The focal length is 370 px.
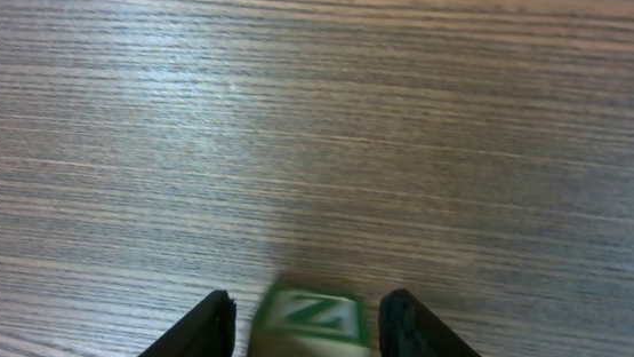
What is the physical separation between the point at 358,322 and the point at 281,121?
0.063m

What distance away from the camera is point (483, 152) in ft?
0.361

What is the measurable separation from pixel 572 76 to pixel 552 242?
4.8 centimetres

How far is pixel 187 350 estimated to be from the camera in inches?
2.56

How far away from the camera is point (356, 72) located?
11.3cm

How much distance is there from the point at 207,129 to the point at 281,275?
5.2 centimetres

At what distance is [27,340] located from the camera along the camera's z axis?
13.1 cm

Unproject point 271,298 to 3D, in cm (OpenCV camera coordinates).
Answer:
(-1.3, 3.5, 10.7)

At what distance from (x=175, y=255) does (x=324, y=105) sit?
2.74 inches

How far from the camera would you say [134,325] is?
4.96 inches

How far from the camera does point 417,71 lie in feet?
0.363

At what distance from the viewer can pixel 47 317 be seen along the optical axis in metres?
0.130

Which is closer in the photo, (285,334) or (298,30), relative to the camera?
(285,334)

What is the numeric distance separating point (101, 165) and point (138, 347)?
64 mm

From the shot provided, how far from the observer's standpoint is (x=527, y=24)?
0.350 feet

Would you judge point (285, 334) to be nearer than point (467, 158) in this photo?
Yes

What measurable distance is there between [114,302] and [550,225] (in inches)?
5.61

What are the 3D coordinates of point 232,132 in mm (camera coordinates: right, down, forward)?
(-27, -15, 118)

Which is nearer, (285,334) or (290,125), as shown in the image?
(285,334)

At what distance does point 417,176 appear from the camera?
0.113 meters

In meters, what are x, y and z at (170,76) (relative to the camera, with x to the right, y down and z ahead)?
(-0.047, -0.033, 0.119)
